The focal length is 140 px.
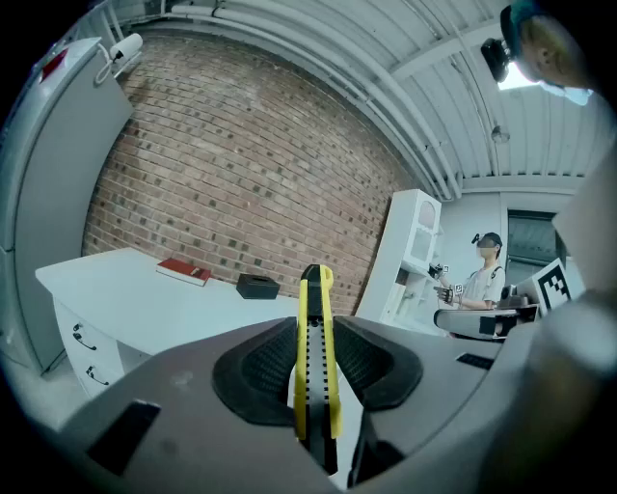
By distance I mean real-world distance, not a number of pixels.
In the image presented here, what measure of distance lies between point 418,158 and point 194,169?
209.2 cm

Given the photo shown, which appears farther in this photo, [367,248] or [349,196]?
[367,248]

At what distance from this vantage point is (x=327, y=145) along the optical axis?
953 mm

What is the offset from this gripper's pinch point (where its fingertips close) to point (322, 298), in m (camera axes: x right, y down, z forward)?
(0.003, -0.004, 0.024)

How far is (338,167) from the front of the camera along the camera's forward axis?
101.9cm

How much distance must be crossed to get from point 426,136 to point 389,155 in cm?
43.6

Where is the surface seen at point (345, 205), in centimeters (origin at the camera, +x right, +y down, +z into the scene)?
(26.7, -32.3, 108.3)

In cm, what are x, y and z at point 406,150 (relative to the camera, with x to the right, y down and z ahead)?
(110.2, -112.2, 132.2)

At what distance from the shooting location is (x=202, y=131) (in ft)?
1.935

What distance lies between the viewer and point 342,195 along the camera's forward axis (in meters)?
1.063

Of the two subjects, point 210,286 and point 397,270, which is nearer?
point 210,286

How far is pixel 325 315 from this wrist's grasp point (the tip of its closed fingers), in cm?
1.5

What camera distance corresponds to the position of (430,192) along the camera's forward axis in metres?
1.794

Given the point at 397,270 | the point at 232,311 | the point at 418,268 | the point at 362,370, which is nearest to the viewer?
the point at 362,370

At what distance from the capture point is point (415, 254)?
1129 millimetres

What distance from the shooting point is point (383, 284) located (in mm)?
1076

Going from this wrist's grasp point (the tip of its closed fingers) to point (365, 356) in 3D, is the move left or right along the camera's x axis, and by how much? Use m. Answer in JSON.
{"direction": "right", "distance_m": 0.023}

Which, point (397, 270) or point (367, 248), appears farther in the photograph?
point (367, 248)

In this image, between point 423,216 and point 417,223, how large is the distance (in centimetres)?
12.7

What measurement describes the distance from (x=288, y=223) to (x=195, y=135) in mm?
784

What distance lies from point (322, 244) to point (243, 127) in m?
0.926

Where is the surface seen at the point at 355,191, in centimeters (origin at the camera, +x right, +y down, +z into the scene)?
(36.0, -45.0, 111.4)

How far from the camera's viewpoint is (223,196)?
71.1cm

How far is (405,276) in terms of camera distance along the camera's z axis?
142.1 cm

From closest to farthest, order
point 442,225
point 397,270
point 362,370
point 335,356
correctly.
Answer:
point 362,370 < point 335,356 < point 397,270 < point 442,225

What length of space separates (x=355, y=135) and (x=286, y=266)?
4.052 feet

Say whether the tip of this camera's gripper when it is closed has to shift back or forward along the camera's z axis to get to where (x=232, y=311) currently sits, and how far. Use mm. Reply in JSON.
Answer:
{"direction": "forward", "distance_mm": 403}
